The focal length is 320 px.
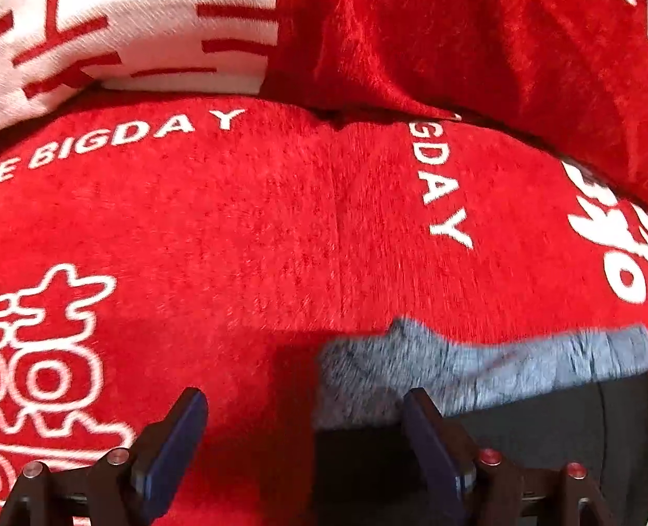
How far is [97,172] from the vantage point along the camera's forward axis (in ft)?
0.64

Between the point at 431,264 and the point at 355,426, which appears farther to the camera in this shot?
the point at 431,264

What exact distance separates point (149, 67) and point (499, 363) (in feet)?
1.04

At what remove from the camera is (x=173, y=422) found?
0.270 ft

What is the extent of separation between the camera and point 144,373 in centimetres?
15.4

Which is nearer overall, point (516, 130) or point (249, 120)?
point (249, 120)

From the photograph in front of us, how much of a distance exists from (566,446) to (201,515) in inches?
8.22

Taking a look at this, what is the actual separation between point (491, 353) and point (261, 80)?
0.28 metres

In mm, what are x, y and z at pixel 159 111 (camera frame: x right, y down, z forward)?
(-137, -135, 229)

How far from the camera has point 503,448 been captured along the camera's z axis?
111 mm

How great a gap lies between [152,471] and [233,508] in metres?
0.12

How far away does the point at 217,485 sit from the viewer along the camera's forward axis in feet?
0.47

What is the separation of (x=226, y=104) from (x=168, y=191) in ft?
0.34

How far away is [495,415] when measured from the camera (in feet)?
0.38

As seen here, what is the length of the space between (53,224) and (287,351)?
0.19 metres

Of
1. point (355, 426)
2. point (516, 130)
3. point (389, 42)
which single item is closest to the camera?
point (355, 426)

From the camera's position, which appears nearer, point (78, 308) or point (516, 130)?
point (78, 308)

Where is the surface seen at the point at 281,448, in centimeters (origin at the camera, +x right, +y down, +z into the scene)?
(-2.4, 10.5, 16.1)

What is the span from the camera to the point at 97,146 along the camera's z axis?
0.666 feet

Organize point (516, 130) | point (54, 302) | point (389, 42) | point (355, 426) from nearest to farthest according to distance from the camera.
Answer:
point (355, 426) → point (54, 302) → point (389, 42) → point (516, 130)

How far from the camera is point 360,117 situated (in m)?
0.28

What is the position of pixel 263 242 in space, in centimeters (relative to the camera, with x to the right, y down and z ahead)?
(-3.9, -1.3, 20.7)

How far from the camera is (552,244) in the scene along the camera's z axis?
0.793ft
